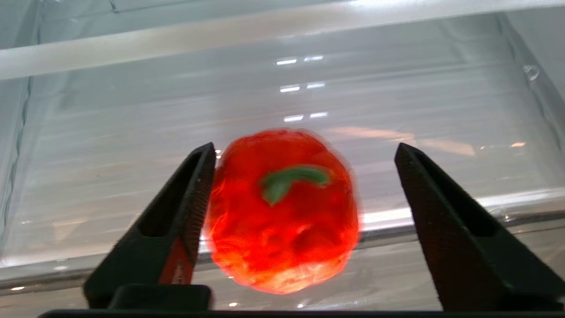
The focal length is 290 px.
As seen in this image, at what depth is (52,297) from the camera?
0.210 m

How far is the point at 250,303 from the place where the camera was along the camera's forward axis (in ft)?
0.681

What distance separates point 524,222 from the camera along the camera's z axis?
217mm

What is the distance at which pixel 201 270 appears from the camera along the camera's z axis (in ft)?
0.715

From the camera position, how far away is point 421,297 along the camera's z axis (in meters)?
0.207

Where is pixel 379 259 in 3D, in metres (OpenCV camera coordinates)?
(0.074, 0.077, 0.218)

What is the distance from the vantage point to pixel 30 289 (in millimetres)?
212

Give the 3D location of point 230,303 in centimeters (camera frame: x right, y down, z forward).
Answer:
(-3.8, 10.7, 21.0)

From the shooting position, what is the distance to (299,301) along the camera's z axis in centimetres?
20.8

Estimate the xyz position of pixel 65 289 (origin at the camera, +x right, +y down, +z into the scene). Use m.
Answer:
(-0.161, 0.098, 0.212)

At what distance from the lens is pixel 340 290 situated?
210mm

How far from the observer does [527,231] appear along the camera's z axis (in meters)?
0.217
